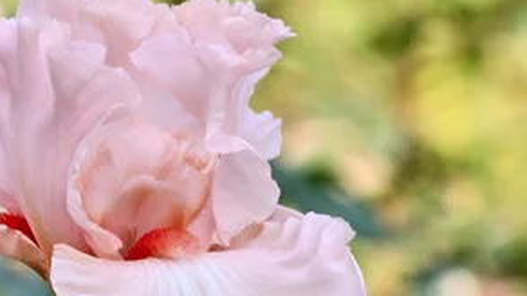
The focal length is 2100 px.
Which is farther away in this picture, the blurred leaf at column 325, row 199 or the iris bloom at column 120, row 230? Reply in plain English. That's the blurred leaf.
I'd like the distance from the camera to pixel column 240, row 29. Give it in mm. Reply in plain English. It's 510 millimetres away.
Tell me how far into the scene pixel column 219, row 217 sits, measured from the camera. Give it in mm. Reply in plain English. Roughly 499 millimetres from the viewpoint.
